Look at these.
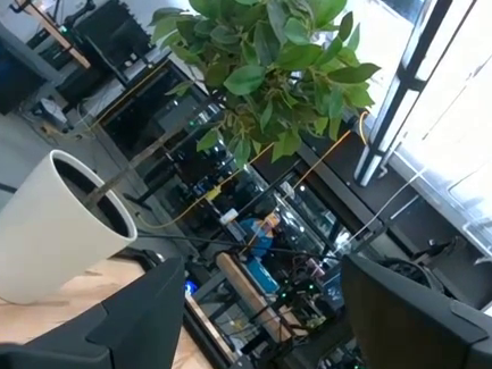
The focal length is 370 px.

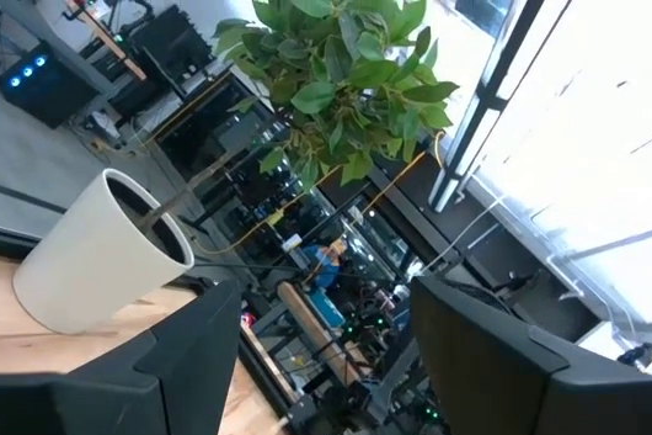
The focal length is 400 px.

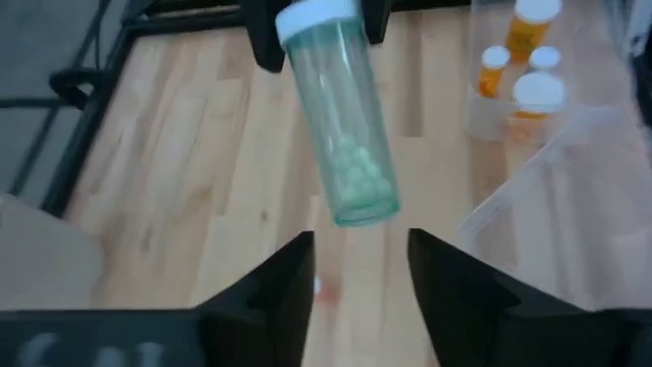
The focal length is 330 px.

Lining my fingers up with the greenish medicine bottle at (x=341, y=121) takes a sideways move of 0.6 cm to the left.
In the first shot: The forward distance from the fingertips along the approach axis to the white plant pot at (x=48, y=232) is 24.1 cm.
